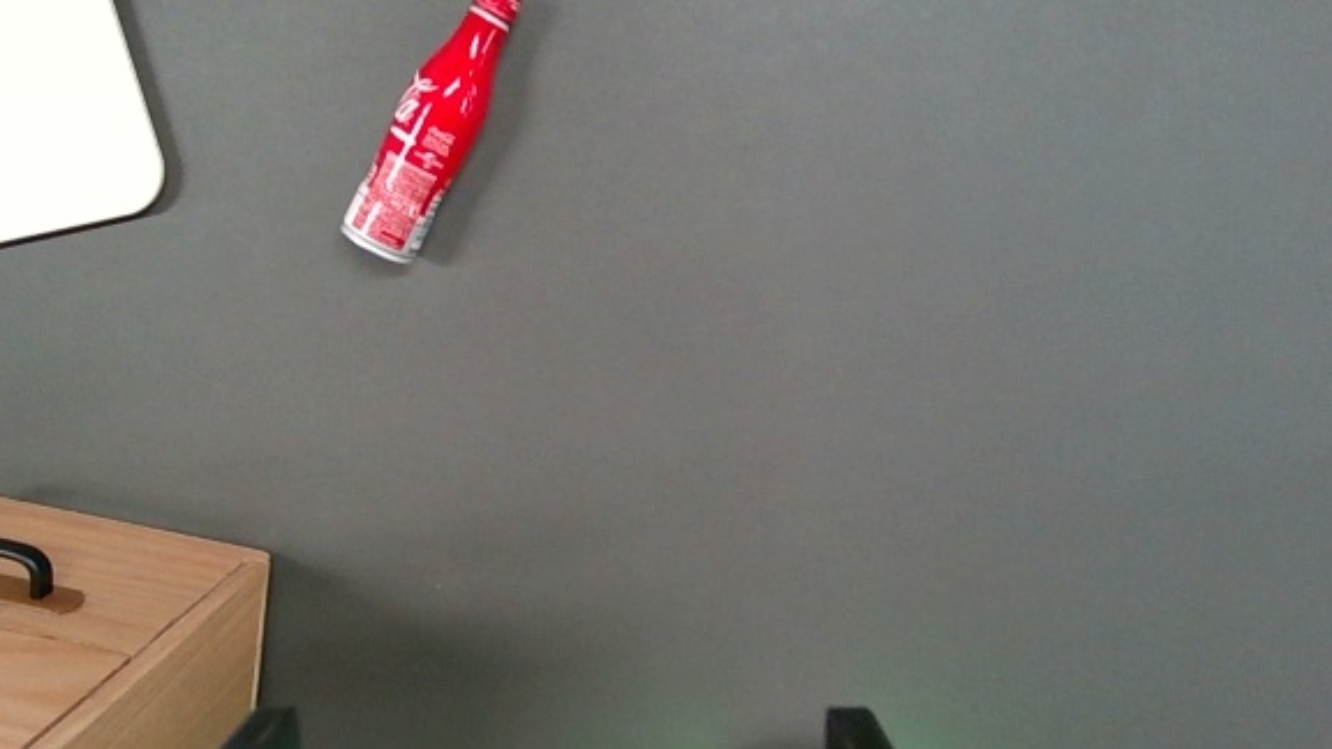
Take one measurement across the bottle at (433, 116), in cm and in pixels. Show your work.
True size ≈ 5.1 cm
Endpoints: (400, 100), (474, 137)
Apparent size = √((474 − 400)² + (137 − 100)²) = 83 px
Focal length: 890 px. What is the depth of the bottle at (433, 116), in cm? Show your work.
Distance from the camera = focal length × true size / apparent size = 890 × 5.1 / 83 = 54.7 cm
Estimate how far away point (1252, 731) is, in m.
0.709
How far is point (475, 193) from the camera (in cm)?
62.3
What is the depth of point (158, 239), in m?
0.636
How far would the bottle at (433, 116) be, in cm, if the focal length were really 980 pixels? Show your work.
Distance from the camera = focal length × true size / apparent size = 980 × 5.1 / 83 = 60.2 cm
